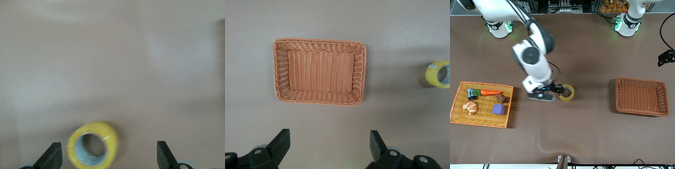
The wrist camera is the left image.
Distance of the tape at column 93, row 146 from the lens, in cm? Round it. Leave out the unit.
41
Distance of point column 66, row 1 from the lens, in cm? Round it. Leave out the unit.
43
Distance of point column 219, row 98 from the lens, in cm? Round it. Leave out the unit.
36
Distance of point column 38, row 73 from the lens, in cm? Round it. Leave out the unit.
44
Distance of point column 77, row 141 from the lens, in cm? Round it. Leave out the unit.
39
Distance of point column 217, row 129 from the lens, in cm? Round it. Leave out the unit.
36
